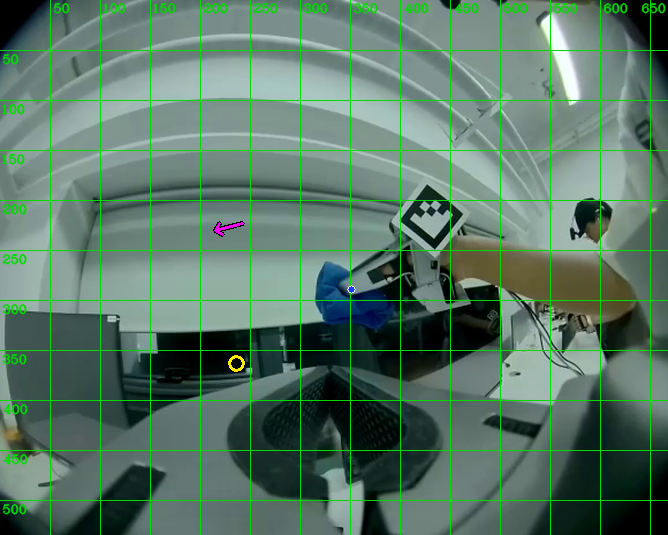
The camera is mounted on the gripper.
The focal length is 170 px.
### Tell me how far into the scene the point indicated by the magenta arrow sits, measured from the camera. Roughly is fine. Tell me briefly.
That's 63 cm.

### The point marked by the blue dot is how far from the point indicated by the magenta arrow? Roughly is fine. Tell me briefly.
Around 66 cm.

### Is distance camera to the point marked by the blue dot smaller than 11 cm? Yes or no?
no

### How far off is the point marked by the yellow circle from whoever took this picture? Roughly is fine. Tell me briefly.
Estimated at 59 cm.

